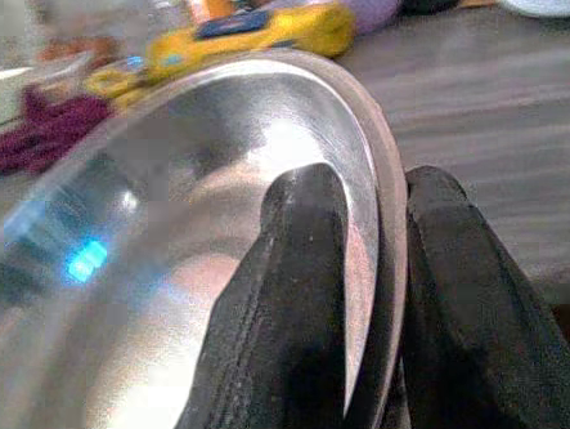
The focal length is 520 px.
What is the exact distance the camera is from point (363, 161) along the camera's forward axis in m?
0.10

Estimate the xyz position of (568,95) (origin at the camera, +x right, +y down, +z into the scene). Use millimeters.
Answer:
(187, -78, 323)

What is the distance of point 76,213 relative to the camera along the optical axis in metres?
0.19

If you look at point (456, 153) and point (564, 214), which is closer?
point (564, 214)

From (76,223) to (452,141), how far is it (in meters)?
0.22

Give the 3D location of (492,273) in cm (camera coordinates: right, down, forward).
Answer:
(2.6, 0.8, 6.5)

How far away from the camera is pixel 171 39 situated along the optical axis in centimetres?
61.2

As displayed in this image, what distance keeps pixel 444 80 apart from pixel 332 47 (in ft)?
0.57

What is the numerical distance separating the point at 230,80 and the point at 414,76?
0.32m

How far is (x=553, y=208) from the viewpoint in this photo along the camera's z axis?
22.7 centimetres

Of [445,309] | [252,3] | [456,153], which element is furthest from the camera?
[252,3]

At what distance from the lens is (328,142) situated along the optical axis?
0.14 m

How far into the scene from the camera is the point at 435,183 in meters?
0.09

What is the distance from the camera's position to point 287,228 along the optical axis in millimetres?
73

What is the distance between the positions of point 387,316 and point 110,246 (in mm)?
138

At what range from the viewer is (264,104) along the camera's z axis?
15.7 cm

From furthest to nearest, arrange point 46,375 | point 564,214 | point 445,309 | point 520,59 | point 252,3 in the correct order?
point 252,3 > point 520,59 > point 564,214 > point 46,375 > point 445,309

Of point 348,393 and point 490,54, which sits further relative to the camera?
point 490,54

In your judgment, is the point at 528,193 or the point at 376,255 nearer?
the point at 376,255

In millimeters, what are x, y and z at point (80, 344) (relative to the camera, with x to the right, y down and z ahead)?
(-66, 42, 180)

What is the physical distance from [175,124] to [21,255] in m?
0.07

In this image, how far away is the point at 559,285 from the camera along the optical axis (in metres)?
0.20
